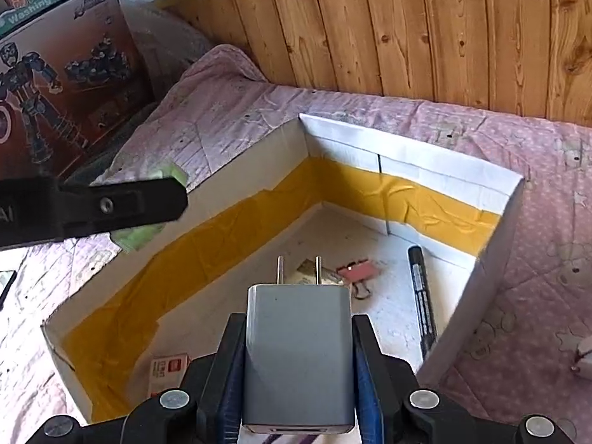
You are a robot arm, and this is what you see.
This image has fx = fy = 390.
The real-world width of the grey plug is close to 3.0 cm.
